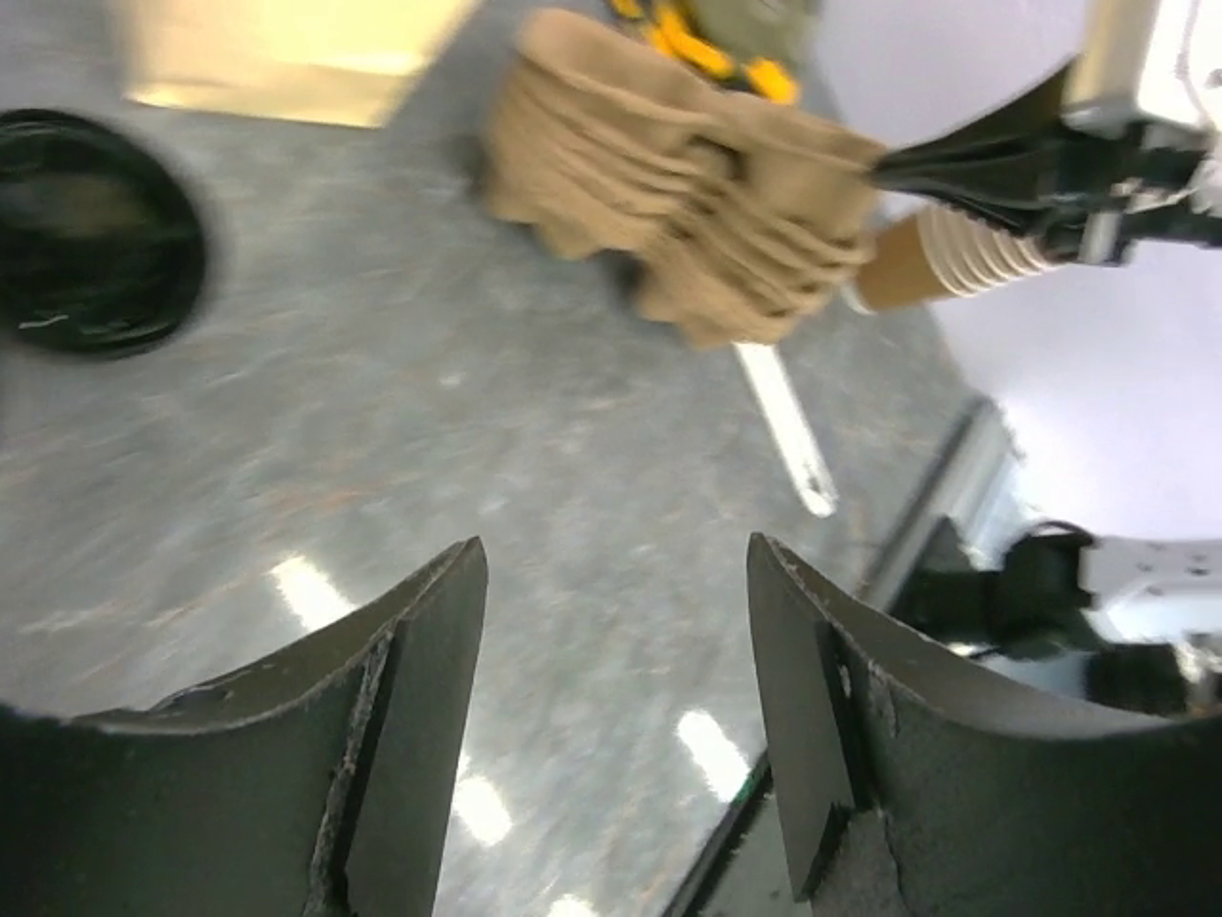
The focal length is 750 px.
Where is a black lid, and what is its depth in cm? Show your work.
Pixel: (104, 253)
Opposite edges: (103, 127), (103, 354)
Span in the image = 354 - 127 = 227 px
True span ≈ 8.5 cm
Distance = focal length · true span / span in the image = 750 · 8.5 / 227 = 28.1 cm
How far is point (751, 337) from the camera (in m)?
0.445
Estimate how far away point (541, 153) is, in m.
0.367
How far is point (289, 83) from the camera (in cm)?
32.5
